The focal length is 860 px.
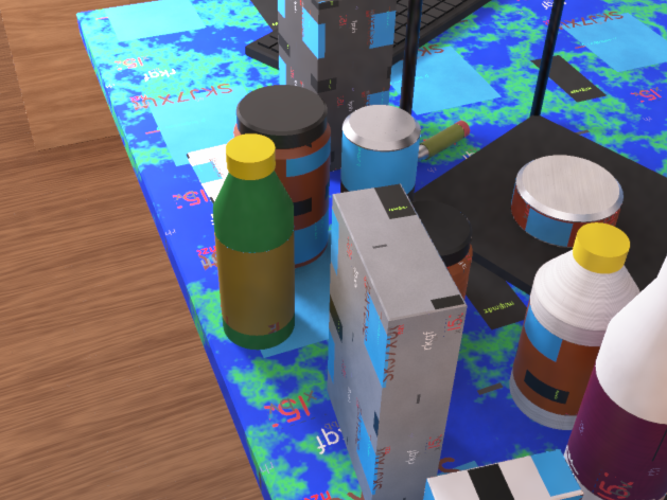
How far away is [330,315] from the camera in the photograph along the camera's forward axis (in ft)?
1.73

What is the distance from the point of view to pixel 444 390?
446mm

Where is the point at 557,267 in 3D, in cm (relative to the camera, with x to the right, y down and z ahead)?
(13.3, 1.0, 51.1)

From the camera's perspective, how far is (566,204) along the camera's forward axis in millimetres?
662

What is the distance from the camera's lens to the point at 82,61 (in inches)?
84.46

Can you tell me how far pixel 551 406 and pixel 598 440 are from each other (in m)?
0.09

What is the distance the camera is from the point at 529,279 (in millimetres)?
650

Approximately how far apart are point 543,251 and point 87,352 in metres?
1.29

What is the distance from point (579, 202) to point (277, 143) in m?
0.25

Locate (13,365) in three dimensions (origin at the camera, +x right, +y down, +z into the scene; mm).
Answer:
(-636, 231, 1727)

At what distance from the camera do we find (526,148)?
0.78m

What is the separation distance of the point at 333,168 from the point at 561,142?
21.3cm

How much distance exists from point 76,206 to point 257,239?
1669 millimetres

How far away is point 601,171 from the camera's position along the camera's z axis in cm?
69.6

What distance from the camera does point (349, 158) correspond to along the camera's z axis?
58.1 cm

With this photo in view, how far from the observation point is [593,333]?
497 millimetres

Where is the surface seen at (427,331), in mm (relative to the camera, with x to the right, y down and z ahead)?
(45, 39, 410)

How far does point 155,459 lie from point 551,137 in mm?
1059
